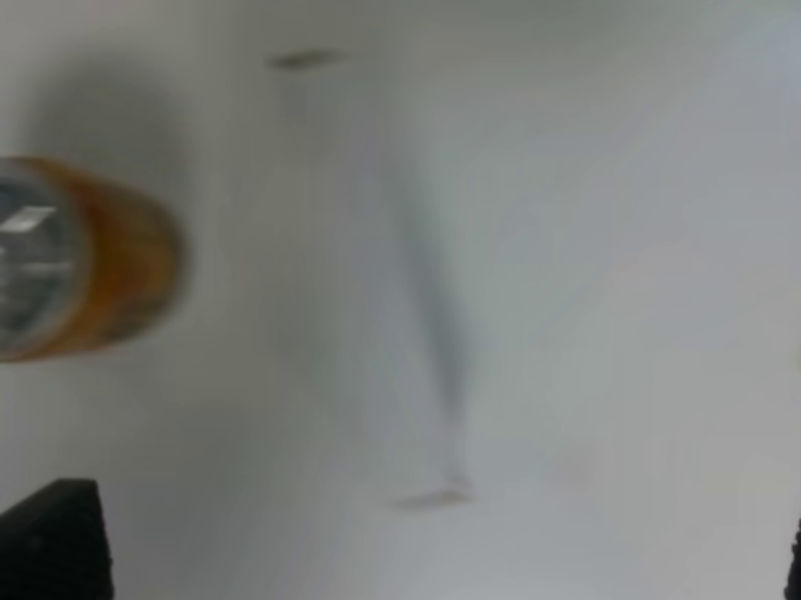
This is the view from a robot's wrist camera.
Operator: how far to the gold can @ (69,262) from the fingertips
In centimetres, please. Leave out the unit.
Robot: 18.3
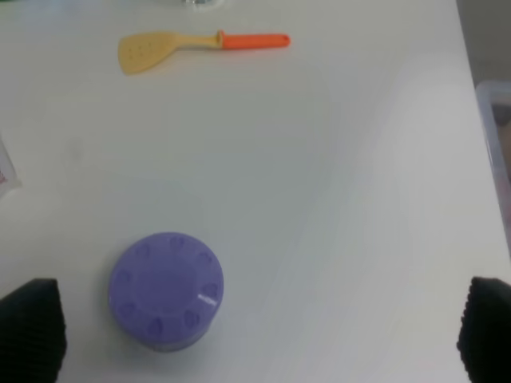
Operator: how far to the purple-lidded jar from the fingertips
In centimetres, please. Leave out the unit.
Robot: 21.6
